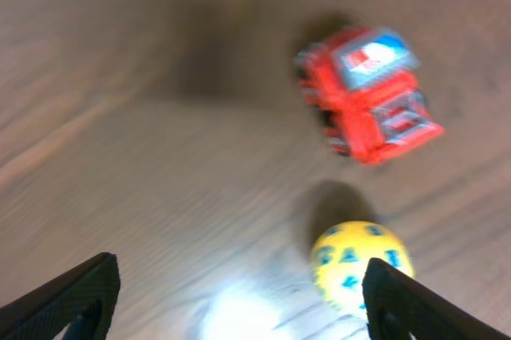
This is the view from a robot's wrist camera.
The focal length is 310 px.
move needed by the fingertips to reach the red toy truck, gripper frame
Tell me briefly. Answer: Estimate: 3.3 inches right, 1.3 inches up and 4.9 inches forward.
